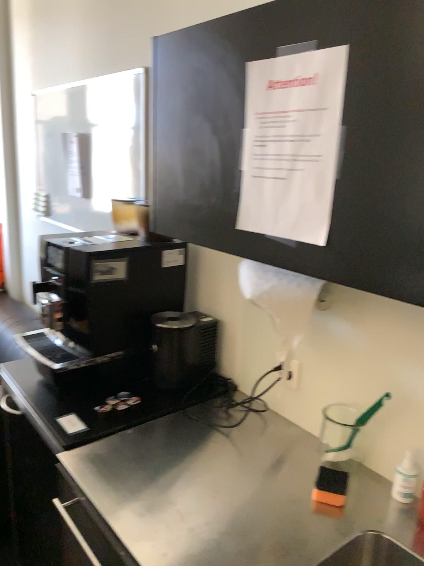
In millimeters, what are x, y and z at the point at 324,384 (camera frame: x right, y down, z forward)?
(303, 288, 1261)

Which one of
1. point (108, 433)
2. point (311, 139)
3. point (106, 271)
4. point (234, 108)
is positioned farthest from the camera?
point (106, 271)

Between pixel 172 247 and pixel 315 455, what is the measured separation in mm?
746

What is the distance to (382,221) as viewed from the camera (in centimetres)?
68

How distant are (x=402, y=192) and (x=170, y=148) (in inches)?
22.6

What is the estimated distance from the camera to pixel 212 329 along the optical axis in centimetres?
150

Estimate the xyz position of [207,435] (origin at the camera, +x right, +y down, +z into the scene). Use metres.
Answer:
(-0.01, 0.43, 1.27)

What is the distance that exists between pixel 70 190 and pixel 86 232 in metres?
0.28

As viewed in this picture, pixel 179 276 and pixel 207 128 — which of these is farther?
pixel 179 276

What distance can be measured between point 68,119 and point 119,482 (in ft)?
6.26

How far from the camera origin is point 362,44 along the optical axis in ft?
2.18

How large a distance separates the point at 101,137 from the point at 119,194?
0.30 meters

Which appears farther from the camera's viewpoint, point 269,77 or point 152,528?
point 152,528

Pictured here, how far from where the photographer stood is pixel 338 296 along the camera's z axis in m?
1.14

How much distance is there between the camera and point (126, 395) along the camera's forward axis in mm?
1413

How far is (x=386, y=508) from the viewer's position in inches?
42.4

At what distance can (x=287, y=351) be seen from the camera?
136cm

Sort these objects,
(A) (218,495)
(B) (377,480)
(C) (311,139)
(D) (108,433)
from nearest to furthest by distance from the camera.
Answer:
(C) (311,139)
(A) (218,495)
(B) (377,480)
(D) (108,433)

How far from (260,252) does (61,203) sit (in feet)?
6.57

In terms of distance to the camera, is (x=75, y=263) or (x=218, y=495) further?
(x=75, y=263)

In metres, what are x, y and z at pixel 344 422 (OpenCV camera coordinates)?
(0.34, 0.37, 1.22)

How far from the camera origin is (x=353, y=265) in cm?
72

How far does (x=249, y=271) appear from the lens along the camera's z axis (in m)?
1.21
